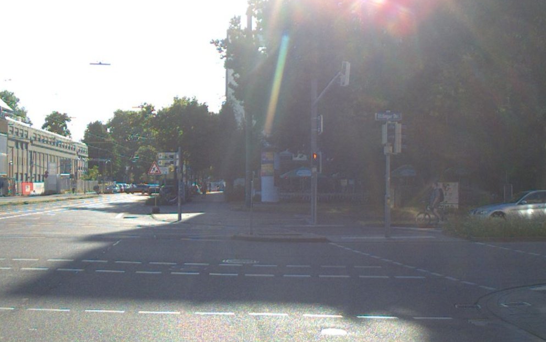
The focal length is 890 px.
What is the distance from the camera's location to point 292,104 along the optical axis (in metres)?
49.7

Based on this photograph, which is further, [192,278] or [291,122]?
[291,122]

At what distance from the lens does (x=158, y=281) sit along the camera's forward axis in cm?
1482

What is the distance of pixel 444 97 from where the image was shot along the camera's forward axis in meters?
43.0

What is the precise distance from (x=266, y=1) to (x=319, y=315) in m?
41.6

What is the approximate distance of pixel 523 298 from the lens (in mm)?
13179

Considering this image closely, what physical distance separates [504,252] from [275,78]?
96.4 feet

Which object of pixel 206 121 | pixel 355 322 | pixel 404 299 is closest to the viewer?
pixel 355 322

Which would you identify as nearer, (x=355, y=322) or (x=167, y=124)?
(x=355, y=322)

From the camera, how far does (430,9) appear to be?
158 ft

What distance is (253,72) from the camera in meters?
47.7

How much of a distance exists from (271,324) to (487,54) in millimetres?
33999

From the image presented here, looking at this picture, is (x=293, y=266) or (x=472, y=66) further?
(x=472, y=66)

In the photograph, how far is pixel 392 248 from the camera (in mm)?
22306

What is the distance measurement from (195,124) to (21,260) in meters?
57.4

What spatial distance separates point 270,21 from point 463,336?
41.6m

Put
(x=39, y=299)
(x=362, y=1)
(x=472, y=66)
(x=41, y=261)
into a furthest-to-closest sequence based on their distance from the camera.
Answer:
(x=362, y=1) → (x=472, y=66) → (x=41, y=261) → (x=39, y=299)

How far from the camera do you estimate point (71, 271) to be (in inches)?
630

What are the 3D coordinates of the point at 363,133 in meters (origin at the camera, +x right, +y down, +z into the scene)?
(4.43, -1.74, 43.84)

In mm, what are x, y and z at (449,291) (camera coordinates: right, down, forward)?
(2802, 1831, 14224)

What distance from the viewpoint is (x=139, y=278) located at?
15095mm

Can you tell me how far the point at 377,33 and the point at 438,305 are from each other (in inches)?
1404

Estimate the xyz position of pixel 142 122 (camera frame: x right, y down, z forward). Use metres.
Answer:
(-11.51, -4.09, 78.25)
